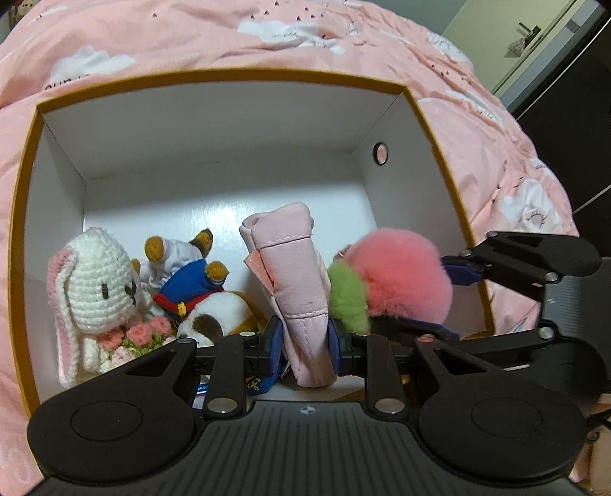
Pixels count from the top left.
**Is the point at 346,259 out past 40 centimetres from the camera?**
no

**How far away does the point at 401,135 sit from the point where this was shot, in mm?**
Depth: 232 millimetres.

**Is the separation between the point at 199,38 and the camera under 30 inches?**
yes

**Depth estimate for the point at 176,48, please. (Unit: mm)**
Maybe 301 millimetres.

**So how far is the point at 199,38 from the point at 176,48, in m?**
Around 0.043 metres, point to point.

